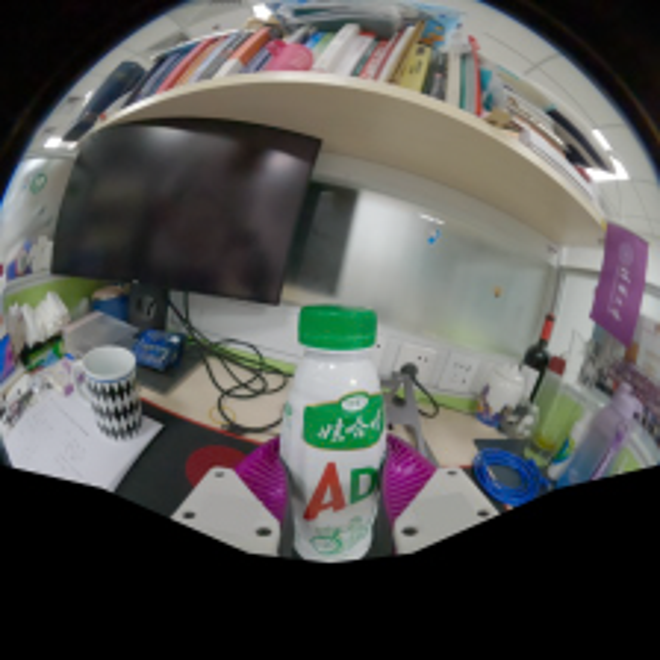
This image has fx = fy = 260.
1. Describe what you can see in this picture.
A white bottle with a green cap sits between the purple-padded fingers of my gripper, in front of a cluttered desk with a dark monitor, cables, a patterned mug and a shelf of books above.
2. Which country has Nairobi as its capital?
Nairobi is the capital of Kenya.
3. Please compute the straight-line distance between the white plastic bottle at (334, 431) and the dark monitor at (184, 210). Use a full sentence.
The distance of the white plastic bottle at (334, 431) from the dark monitor at (184, 210) is about 43.1 cm.
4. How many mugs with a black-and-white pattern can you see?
There is one mug with a black-and-white pattern.
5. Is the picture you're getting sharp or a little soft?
It is a little soft, with fine details and small print looking blurry.
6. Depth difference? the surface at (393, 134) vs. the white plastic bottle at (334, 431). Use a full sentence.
The surface at (393, 134) sits deeper in the scene than the white plastic bottle at (334, 431), by 20.9 cm.
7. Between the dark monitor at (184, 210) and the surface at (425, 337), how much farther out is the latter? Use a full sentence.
Measured from the camera, the surface at (425, 337) sits behind the dark monitor at (184, 210) by 18.3 cm.
